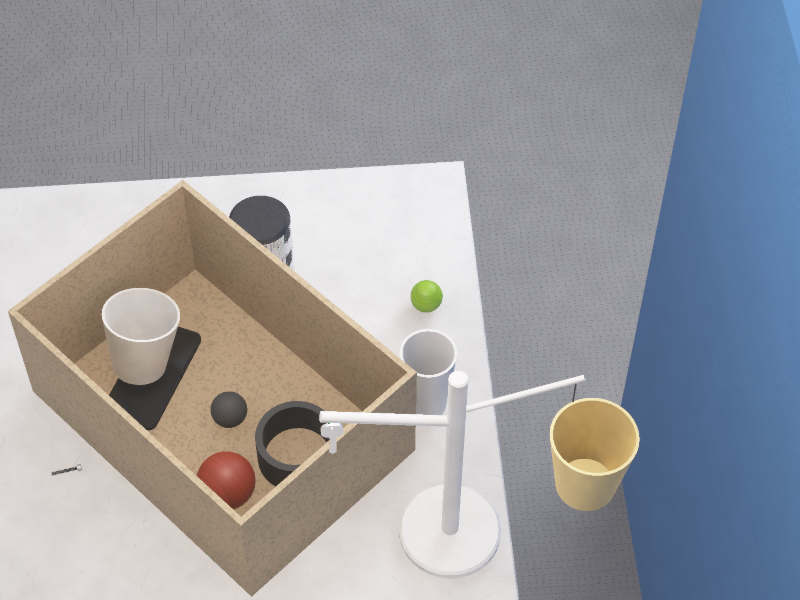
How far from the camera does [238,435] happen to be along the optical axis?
6.860 feet

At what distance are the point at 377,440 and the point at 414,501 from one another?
0.325 ft

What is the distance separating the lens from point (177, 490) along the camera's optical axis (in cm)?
193.2

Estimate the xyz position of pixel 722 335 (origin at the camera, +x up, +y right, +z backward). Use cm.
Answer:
(-4.2, 38.5, -213.9)

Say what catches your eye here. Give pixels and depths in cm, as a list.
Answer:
- cup [140, 333]: 213.4 cm

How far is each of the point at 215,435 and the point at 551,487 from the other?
966mm

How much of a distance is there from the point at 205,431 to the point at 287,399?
0.341ft

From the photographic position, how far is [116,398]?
210.9 cm

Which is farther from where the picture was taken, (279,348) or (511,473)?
(511,473)

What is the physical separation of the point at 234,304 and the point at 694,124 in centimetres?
61.0

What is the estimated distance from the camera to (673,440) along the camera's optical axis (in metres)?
2.48

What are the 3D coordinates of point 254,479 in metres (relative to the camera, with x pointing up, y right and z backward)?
(-0.202, -0.163, -2.014)

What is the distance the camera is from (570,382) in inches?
69.88

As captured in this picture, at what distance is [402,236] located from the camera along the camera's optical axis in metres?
2.26

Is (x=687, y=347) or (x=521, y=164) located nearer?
(x=687, y=347)

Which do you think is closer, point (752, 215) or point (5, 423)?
point (752, 215)

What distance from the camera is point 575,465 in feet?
6.16

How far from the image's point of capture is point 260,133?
3348 mm
